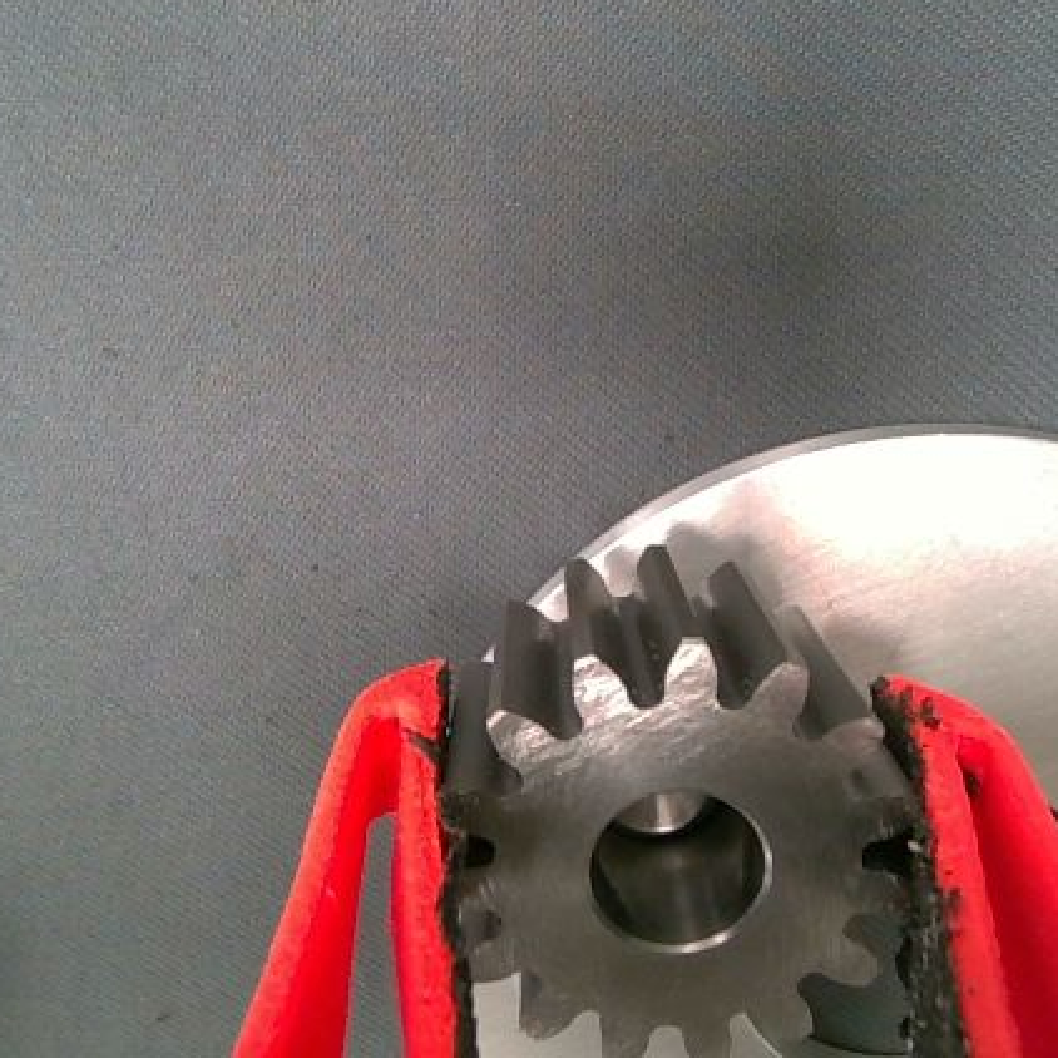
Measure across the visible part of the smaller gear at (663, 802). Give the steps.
Actual size ≈ 3.8 cm
Edge pixels: (447, 802), (911, 802)
Size in pixels = 911 − 447 = 464 px
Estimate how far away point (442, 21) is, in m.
0.117
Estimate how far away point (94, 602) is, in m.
0.135
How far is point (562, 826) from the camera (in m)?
0.081
